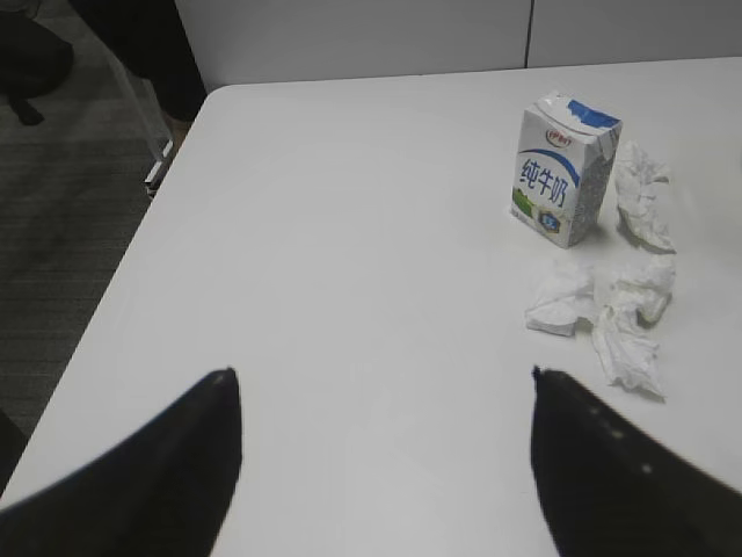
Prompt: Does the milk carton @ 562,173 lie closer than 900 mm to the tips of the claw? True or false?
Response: true

